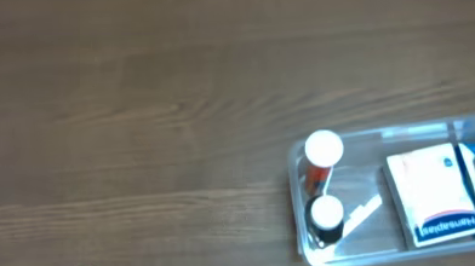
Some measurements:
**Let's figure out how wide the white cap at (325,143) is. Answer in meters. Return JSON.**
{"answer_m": 0.034}

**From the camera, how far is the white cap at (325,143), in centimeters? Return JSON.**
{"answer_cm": 36.0}

